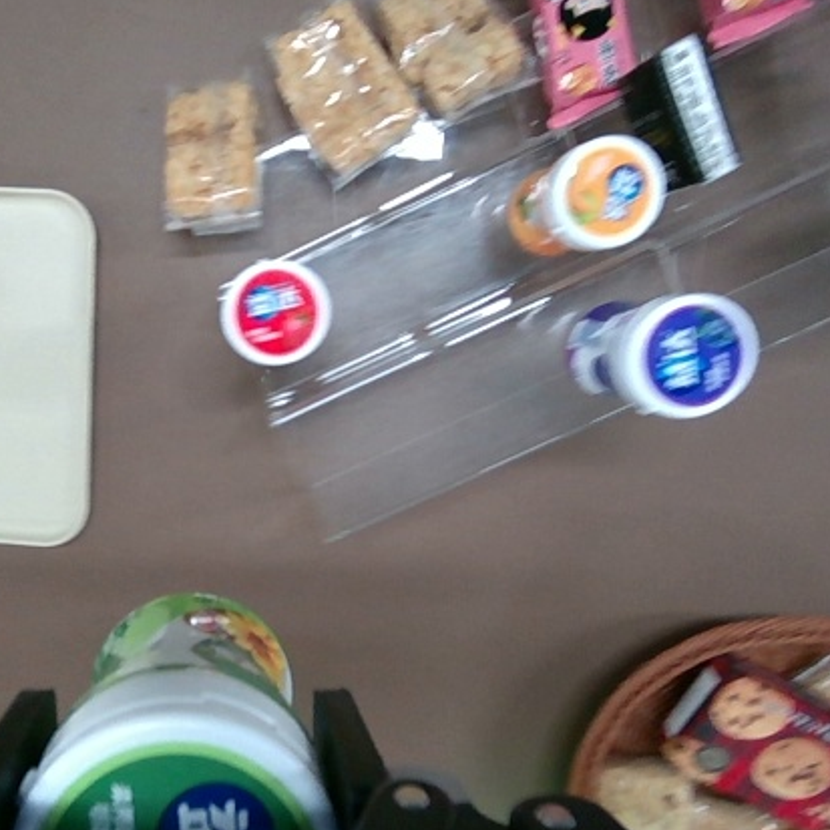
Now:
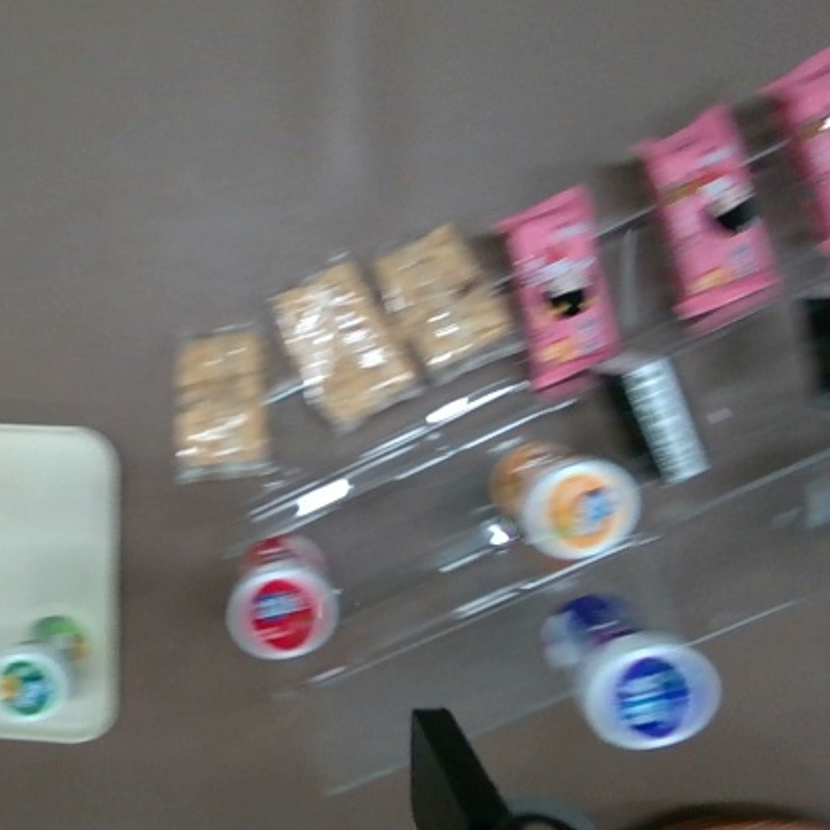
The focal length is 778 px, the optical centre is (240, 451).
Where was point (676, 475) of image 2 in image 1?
[706, 175]
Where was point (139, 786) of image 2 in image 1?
[115, 596]
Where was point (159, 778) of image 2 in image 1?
[137, 587]
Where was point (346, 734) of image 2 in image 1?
[339, 537]
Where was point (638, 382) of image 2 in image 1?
[671, 62]
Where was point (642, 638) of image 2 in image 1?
[677, 296]
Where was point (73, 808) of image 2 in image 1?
[43, 621]
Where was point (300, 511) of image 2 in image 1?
hidden
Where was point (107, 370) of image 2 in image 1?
[89, 128]
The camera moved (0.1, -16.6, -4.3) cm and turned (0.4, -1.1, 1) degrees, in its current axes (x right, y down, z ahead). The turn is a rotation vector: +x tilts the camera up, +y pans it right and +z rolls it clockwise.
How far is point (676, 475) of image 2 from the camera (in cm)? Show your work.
Match in image 1: (706, 175)
Lens distortion: small
Corrected for the turn = (706, 175) rotated by (-0.4, 1.1, -1) degrees = (720, 170)
Parallax in y = 170 − 475 = -305 px
Pixels from centre = 170 − 451 = -281 px
Depth = (focal length × move down − pixels from centre × move ahead) / parallax = (778 × (-16.6) − (-281) × (-4.3)) / (-305) = (-12914.8 − 1208.3) / (-305) = -14123.1 / (-305) = 46.3 cm
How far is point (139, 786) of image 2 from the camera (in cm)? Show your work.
Match in image 1: (115, 596)
Lens distortion: small
Corrected for the turn = (115, 596) rotated by (-0.4, 1.1, -1) degrees = (133, 603)
Parallax in y = 603 − 786 = -183 px
Pixels from centre = 603 − 451 = 152 px
Depth = (focal length × move down − pixels from centre × move ahead) / parallax = (778 × (-16.6) − 152 × (-4.3)) / (-183) = (-12914.8 − (-653.6)) / (-183) = -12261.2 / (-183) = 67.0 cm
